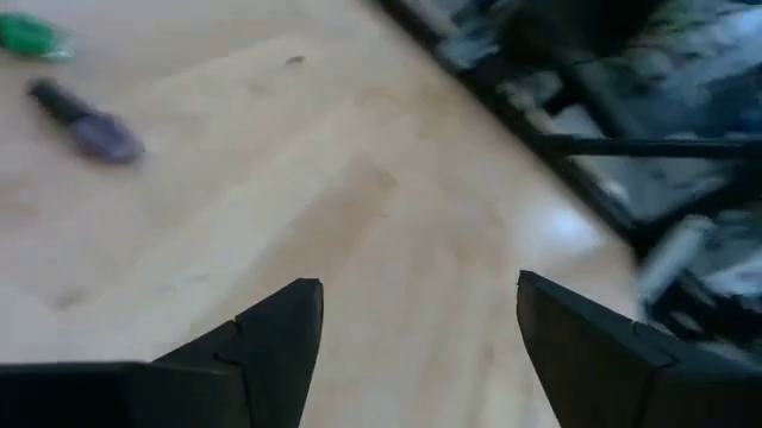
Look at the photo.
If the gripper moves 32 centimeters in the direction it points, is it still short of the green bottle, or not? No.
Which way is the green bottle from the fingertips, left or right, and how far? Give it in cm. 21.9 centimeters to the left.
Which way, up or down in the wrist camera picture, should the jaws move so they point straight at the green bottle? Up.
